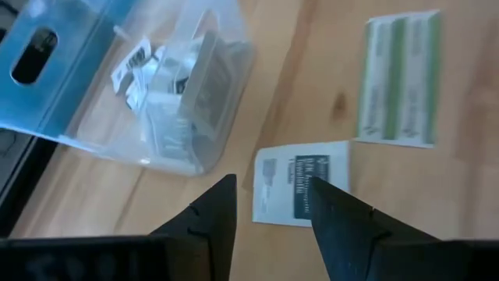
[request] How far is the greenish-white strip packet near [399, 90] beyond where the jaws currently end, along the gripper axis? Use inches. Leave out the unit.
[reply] 2.1
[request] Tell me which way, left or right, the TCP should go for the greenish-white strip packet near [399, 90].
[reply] right
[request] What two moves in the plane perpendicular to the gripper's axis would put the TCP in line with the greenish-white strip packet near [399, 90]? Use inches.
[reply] right by 3.0 / up by 1.3
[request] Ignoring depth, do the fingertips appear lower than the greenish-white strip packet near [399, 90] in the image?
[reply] yes
